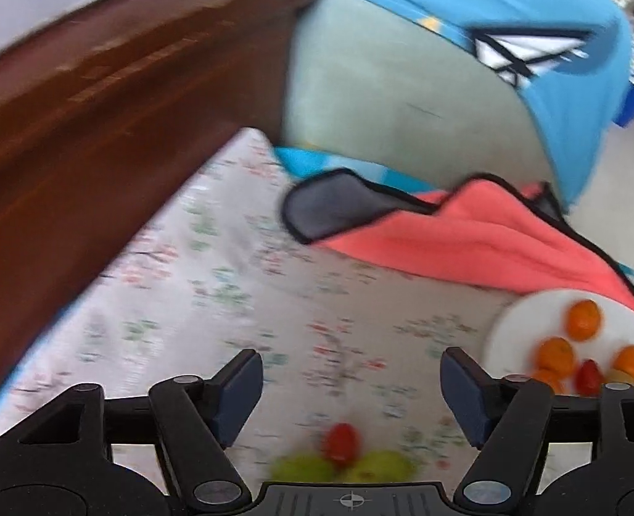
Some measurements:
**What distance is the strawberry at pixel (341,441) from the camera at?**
24.1 centimetres

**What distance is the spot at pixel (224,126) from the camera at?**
36.9 centimetres

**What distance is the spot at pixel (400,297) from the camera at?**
34.0 centimetres

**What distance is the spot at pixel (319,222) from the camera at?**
36.9 centimetres

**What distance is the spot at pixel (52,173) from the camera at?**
21.4 centimetres

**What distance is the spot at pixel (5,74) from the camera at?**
16.5 centimetres

